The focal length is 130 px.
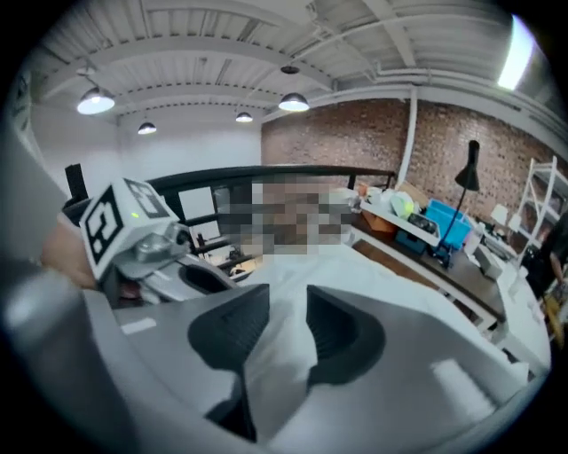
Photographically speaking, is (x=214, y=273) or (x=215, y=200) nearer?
(x=214, y=273)

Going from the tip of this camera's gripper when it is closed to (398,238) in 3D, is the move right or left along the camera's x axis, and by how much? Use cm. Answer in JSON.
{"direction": "right", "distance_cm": 51.5}

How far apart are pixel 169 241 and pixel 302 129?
447.5 centimetres

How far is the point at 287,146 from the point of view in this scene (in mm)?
4284

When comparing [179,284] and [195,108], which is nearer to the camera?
[179,284]

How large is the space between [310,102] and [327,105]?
1.854 ft

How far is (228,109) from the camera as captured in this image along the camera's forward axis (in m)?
4.173

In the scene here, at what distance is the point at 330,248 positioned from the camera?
453 millimetres

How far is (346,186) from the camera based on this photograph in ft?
9.665

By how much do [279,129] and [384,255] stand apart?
5122mm

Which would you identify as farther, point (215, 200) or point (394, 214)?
point (215, 200)

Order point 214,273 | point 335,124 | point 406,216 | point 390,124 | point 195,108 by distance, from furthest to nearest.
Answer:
point 195,108, point 335,124, point 390,124, point 406,216, point 214,273

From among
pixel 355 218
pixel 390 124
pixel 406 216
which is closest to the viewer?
pixel 406 216

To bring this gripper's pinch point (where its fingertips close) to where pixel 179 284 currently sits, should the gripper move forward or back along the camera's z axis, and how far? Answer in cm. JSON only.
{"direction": "back", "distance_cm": 1.9}

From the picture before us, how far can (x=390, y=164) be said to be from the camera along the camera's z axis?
6.584 feet

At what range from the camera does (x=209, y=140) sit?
14.384 ft

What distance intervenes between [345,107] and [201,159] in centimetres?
518.1

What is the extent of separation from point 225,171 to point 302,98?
2259 millimetres

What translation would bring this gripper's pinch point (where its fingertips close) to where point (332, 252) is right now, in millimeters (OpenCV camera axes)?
(168, 55, 331)

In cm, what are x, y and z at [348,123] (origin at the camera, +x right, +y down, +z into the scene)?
(139.7, -215.6, 241.3)

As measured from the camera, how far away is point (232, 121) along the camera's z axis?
454.4cm

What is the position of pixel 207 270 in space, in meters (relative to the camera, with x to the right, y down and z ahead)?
(-0.091, 0.059, 0.138)

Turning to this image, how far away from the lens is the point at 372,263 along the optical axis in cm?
37.4

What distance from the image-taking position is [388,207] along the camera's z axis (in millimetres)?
523

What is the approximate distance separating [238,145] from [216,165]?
1.273m

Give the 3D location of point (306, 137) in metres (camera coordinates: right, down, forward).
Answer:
(0.626, -2.432, 3.522)

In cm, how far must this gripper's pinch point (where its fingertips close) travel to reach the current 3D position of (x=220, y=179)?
58.9
